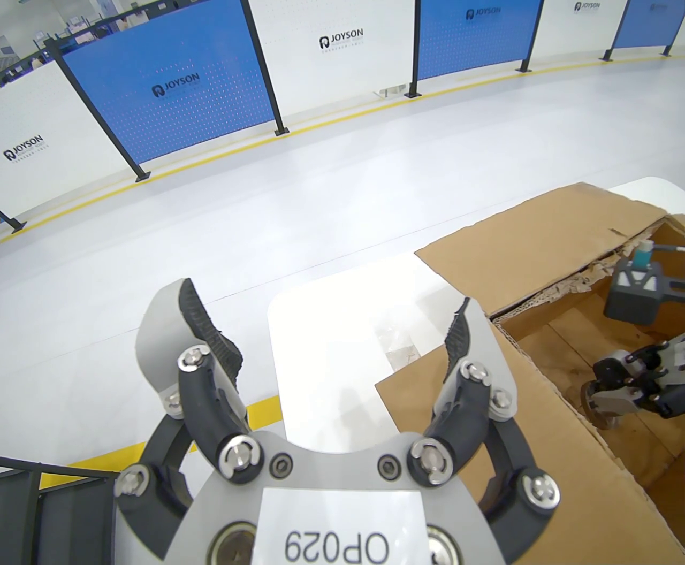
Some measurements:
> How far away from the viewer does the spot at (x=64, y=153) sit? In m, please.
About 2.059 m.
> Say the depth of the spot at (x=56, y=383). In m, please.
About 1.164 m.
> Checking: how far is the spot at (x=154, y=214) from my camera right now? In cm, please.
About 193.9 cm.
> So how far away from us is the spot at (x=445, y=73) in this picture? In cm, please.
About 247.2 cm.
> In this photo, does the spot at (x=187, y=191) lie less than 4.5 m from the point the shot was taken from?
Yes.
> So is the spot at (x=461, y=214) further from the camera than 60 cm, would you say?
Yes.
